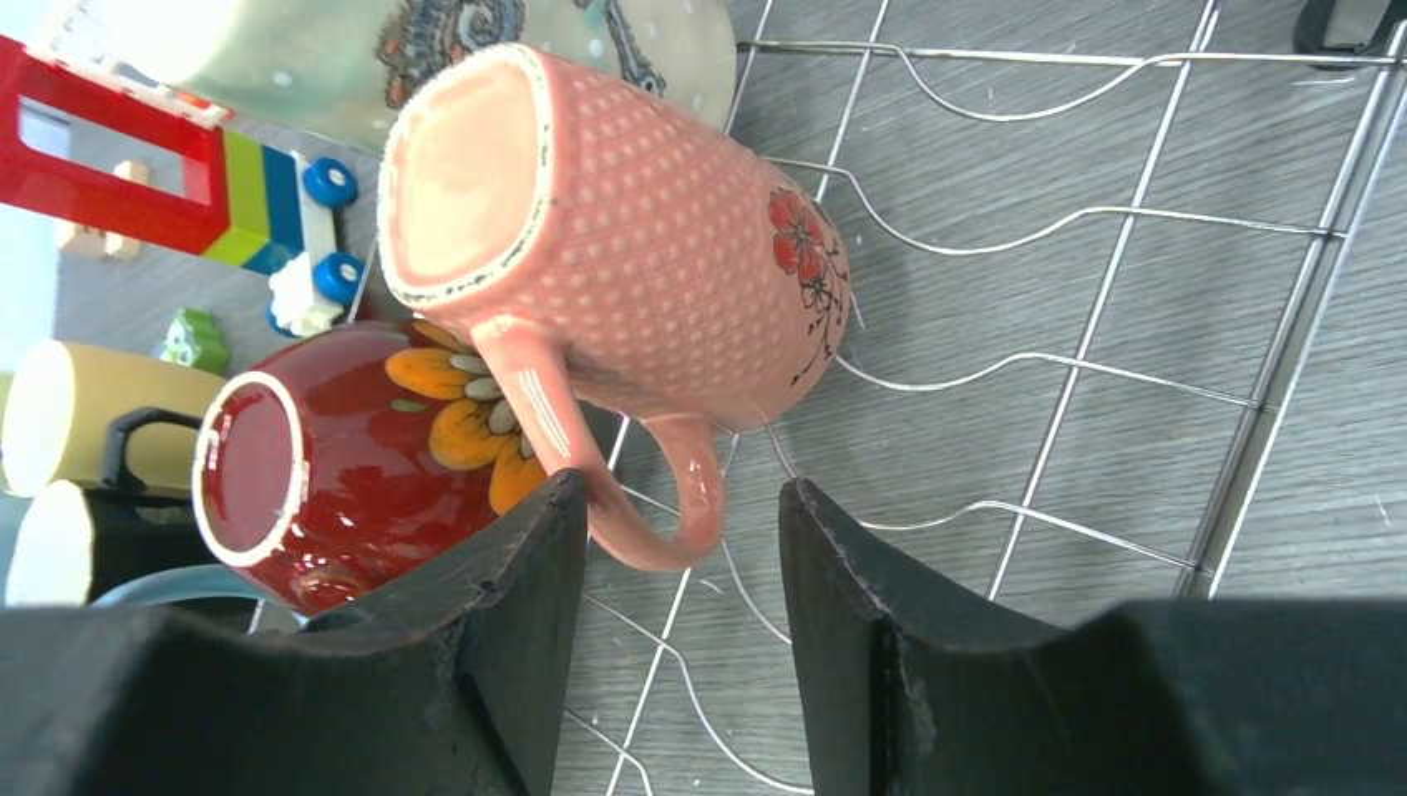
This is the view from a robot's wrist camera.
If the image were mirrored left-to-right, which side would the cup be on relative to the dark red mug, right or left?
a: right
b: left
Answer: b
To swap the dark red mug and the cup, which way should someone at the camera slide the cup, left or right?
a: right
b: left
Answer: b
